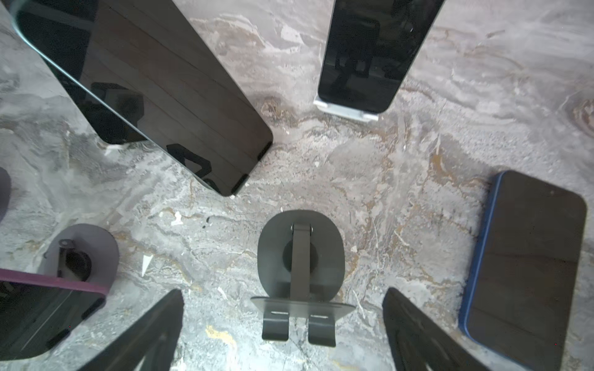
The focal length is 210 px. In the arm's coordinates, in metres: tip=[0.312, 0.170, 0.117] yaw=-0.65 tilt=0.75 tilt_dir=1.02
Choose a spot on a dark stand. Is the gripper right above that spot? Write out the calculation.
Dark stand: at (300, 245)
Going straight down, the gripper lands at: (289, 275)
Gap right in the picture ≈ 0.009 m
Gap up in the picture ≈ 0.022 m
Picture right, in the arm's axes = (cos(yaw), sin(yaw)) = (cos(-0.65), sin(-0.65)) = (0.796, -0.605)
Picture up, in the arm's axes = (-sin(yaw), cos(yaw)) = (0.605, 0.796)
Move = gap right × picture right + gap up × picture up = 0.009 × (0.796, -0.605) + 0.022 × (0.605, 0.796) = (0.020, 0.012) m
Goal = tip + move = (0.312, 0.170) + (0.020, 0.012) = (0.332, 0.182) m
Length of the move = √(0.020² + 0.012²) = 0.023 m
Lined up (within 0.02 m)? 0.023 ≥ 0.02, so no
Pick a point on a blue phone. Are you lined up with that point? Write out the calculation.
Blue phone: at (523, 266)
Going straight down, the gripper lands at: (289, 275)
Gap right in the picture ≈ 0.200 m
Gap up in the picture ≈ 0.003 m
Picture right, in the arm's axes = (cos(yaw), sin(yaw)) = (cos(-0.65), sin(-0.65)) = (0.796, -0.605)
Picture up, in the arm's axes = (-sin(yaw), cos(yaw)) = (0.605, 0.796)
Move = gap right × picture right + gap up × picture up = 0.200 × (0.796, -0.605) + 0.003 × (0.605, 0.796) = (0.161, -0.119) m
Goal = tip + move = (0.312, 0.170) + (0.161, -0.119) = (0.473, 0.051) m
Length of the move = √(0.161² + (-0.119)²) = 0.200 m
Lined up (within 0.02 m)? 0.200 ≥ 0.02, so no
